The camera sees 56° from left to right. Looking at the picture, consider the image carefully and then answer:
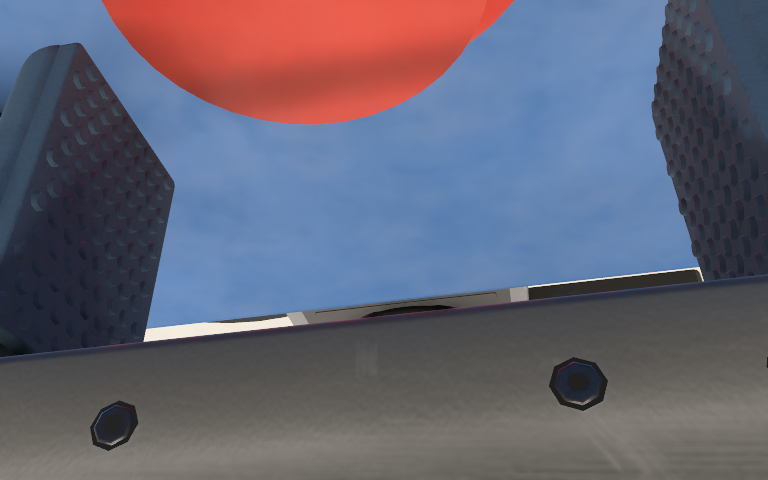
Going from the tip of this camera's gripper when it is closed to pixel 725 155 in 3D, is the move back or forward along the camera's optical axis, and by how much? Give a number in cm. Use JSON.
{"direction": "back", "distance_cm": 3.2}

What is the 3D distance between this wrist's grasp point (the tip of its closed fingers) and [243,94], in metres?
0.03

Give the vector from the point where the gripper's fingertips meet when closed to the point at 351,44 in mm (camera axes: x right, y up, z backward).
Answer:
(-6, 7, -3)

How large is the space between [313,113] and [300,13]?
24 millimetres

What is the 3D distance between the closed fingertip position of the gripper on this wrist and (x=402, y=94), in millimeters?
14

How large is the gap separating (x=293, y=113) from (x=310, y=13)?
2.5 cm

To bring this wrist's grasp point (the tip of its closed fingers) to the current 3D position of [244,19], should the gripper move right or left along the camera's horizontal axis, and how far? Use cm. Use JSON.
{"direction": "left", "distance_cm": 2.4}

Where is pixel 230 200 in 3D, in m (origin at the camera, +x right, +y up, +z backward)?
(-0.079, 0.020, -0.375)

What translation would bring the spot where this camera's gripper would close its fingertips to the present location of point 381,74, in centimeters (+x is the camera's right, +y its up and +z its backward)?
(0.0, 0.3, -0.9)

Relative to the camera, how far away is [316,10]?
125mm

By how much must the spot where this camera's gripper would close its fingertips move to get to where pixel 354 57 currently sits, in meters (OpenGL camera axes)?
(-0.005, 0.005, -0.006)

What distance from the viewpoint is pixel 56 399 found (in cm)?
7.2

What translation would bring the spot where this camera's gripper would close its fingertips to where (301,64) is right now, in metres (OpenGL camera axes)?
(-0.015, 0.004, -0.007)

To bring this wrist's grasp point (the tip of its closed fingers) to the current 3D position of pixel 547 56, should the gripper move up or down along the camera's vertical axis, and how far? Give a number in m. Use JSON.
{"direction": "up", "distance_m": 0.048}

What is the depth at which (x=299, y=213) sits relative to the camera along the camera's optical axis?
385 mm

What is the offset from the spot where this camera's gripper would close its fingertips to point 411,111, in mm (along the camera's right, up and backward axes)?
(12, 29, -197)

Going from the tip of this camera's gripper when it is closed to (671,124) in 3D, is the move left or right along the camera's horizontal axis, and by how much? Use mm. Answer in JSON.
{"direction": "right", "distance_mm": 48}

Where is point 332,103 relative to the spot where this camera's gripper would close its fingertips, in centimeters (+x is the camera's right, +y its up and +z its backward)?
(-1.0, -0.1, -1.5)

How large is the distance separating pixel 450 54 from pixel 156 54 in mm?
54

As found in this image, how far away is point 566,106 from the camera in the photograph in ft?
1.06
